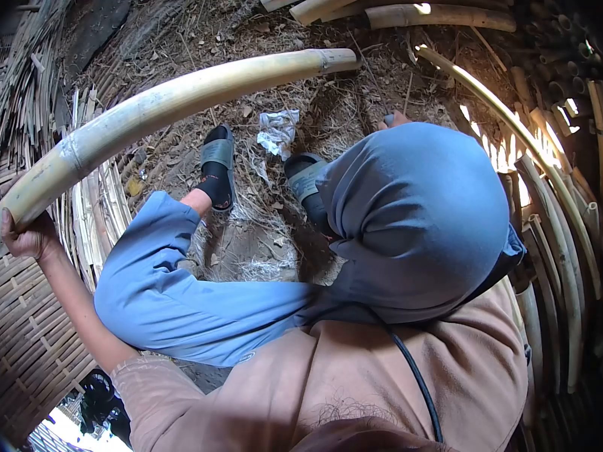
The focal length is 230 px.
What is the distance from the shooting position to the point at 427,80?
53.6 cm

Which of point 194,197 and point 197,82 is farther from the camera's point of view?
point 194,197

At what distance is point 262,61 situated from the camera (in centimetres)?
33.6

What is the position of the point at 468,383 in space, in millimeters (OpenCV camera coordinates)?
(136, 126, 116)

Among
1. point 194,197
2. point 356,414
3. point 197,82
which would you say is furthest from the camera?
point 194,197

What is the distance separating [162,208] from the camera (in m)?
0.43

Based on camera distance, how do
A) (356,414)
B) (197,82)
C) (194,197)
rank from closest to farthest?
(356,414) < (197,82) < (194,197)

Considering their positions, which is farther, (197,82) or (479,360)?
(197,82)

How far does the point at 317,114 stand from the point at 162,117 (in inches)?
18.53

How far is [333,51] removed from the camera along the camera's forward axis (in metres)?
0.45

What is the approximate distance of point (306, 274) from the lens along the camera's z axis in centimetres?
74.2

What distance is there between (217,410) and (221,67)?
0.47 metres

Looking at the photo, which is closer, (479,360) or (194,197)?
(479,360)

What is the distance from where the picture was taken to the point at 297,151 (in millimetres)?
652

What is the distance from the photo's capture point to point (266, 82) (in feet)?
1.16

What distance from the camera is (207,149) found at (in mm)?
659

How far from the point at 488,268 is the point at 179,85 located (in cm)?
39.7

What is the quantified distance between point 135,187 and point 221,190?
0.52 meters

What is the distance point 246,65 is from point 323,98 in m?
0.34

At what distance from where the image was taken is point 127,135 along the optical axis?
20.8cm

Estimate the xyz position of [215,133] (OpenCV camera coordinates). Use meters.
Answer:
(-0.275, -0.300, 0.674)

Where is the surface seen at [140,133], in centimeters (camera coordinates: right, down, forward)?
(-20.1, -11.8, 22.3)

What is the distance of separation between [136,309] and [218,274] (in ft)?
1.78
